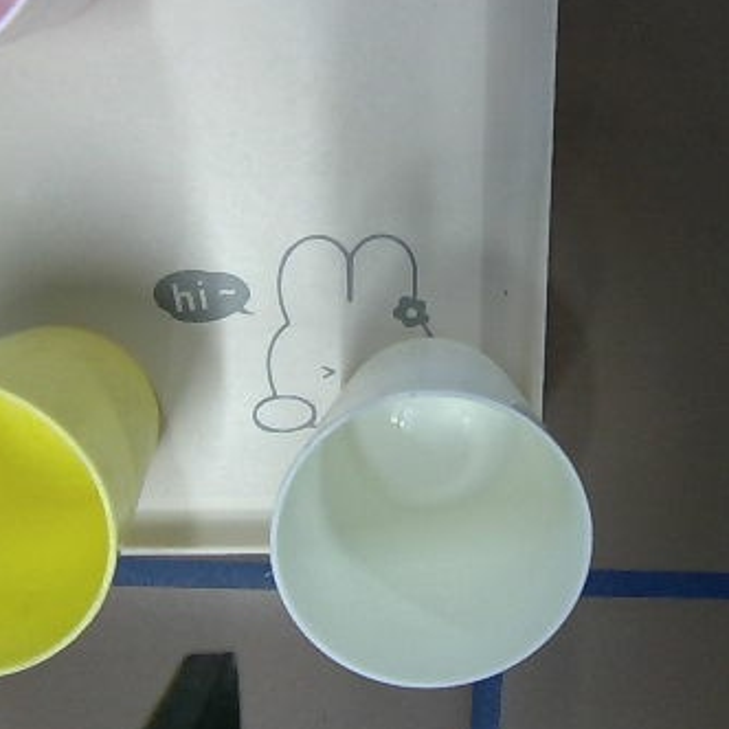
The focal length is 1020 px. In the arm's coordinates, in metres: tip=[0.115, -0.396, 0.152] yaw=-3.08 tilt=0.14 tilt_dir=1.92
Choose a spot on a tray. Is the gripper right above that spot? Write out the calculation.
Tray: at (264, 172)
Going straight down, the gripper lands at: (498, 380)
Error right in the picture ≈ -0.067 m
Error up in the picture ≈ 0.063 m
Picture right, in the arm's axes = (cos(yaw), sin(yaw)) = (cos(-3.08), sin(-3.08)) = (-0.998, -0.062)
Picture up, in the arm's axes = (-sin(yaw), cos(yaw)) = (0.062, -0.998)
Move = error right * picture right + error up * picture up = -0.067 * (-0.998, -0.062) + 0.063 * (0.062, -0.998) = (0.071, -0.059) m
Goal = tip + move = (0.115, -0.396) + (0.071, -0.059) = (0.186, -0.455) m
Length of the move = sqrt(0.071^2 + (-0.059)^2) = 0.092 m
Lined up (within 0.02 m)? 0.092 >= 0.02, so no
